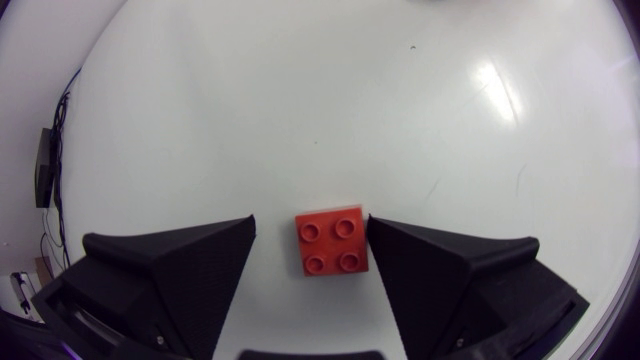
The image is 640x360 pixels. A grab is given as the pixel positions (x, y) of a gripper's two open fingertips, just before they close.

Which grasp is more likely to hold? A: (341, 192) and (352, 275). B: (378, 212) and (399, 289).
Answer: A

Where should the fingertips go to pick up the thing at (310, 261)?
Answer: [[286, 243], [387, 229]]

